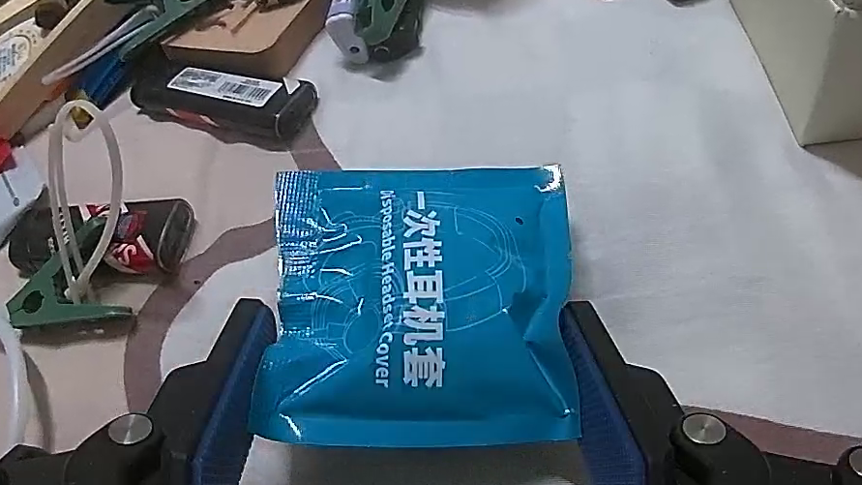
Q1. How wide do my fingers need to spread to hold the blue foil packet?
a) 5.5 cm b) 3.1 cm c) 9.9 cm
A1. a

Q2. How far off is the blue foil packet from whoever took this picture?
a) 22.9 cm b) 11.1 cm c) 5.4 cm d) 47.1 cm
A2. b

